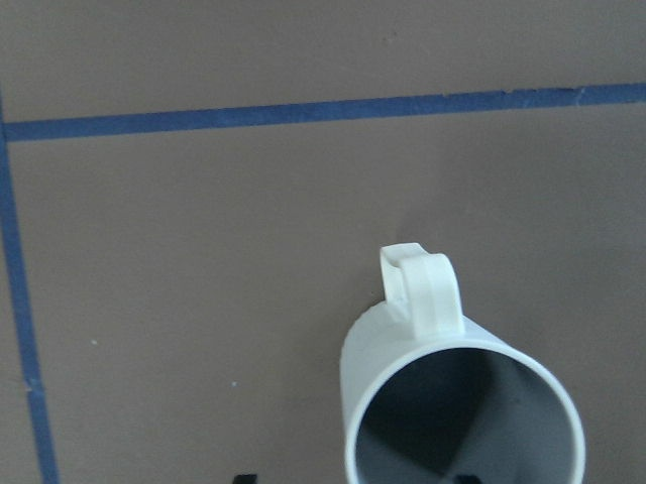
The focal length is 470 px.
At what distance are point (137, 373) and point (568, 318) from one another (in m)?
0.237

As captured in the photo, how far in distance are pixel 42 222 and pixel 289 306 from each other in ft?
0.454

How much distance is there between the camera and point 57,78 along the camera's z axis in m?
0.243

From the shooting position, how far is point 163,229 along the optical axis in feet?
0.821

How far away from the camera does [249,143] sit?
246 millimetres

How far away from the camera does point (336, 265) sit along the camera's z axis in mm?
252

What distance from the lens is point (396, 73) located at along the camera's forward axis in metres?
0.243

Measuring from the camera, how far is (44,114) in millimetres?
245

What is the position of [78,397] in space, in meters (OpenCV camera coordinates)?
(-0.135, 0.084, 0.258)

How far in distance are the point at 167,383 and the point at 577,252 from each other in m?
0.234

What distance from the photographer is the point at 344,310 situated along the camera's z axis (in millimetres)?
254

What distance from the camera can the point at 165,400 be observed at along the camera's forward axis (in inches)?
10.18

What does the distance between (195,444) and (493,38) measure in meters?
0.270

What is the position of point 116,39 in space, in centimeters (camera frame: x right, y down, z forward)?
(-10.7, -10.6, 24.1)

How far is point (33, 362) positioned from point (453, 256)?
236mm

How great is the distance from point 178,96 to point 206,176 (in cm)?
4.4

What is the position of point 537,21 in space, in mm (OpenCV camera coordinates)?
(110, -115, 241)

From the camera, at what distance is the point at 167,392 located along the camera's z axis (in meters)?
0.258
